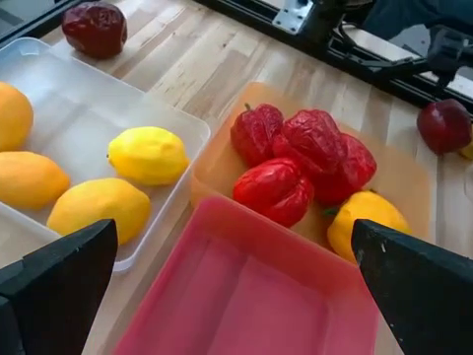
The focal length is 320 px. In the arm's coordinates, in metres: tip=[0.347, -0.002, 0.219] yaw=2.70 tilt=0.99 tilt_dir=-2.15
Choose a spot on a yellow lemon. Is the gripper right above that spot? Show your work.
Yellow lemon: pixel (149, 159)
Going straight down, the gripper lands at: (171, 342)
Gap right in the image ≈ -0.039 m
Gap up in the image ≈ 0.158 m
Image right, in the arm's axes = (cos(yaw), sin(yaw)) = (cos(2.70), sin(2.70)) = (-0.904, 0.427)
Image up, in the arm's axes = (-sin(yaw), cos(yaw)) = (-0.427, -0.904)
Move = gap right · image right + gap up · image up = -0.039 · (-0.904, 0.427) + 0.158 · (-0.427, -0.904) = (-0.032, -0.159) m
Target = tip + move = (0.347, -0.002) + (-0.032, -0.159) = (0.315, -0.161) m
Distance to move = √((-0.032)² + (-0.159)²) = 0.162 m
Lined up (within 0.02 m)? 0.162 ≥ 0.02, so no
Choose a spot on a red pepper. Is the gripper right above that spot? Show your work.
Red pepper: pixel (273, 188)
Going straight down, the gripper lands at: (171, 342)
Gap right in the image ≈ 0.085 m
Gap up in the image ≈ 0.131 m
Image right, in the arm's axes = (cos(yaw), sin(yaw)) = (cos(2.70), sin(2.70)) = (-0.904, 0.427)
Image up, in the arm's axes = (-sin(yaw), cos(yaw)) = (-0.427, -0.904)
Move = gap right · image right + gap up · image up = 0.085 · (-0.904, 0.427) + 0.131 · (-0.427, -0.904) = (-0.133, -0.082) m
Target = tip + move = (0.347, -0.002) + (-0.133, -0.082) = (0.214, -0.084) m
Distance to move = √((-0.133)² + (-0.082)²) = 0.156 m
Lined up (within 0.02 m)? 0.156 ≥ 0.02, so no
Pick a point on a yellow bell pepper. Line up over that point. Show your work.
Yellow bell pepper: pixel (366, 206)
Going straight down, the gripper lands at: (171, 342)
Gap right in the image ≈ 0.194 m
Gap up in the image ≈ 0.128 m
Image right, in the arm's axes = (cos(yaw), sin(yaw)) = (cos(2.70), sin(2.70)) = (-0.904, 0.427)
Image up, in the arm's axes = (-sin(yaw), cos(yaw)) = (-0.427, -0.904)
Move = gap right · image right + gap up · image up = 0.194 · (-0.904, 0.427) + 0.128 · (-0.427, -0.904) = (-0.230, -0.033) m
Target = tip + move = (0.347, -0.002) + (-0.230, -0.033) = (0.117, -0.035) m
Distance to move = √((-0.230)² + (-0.033)²) = 0.232 m
Already lined up (within 0.02 m)? 0.232 ≥ 0.02, so no
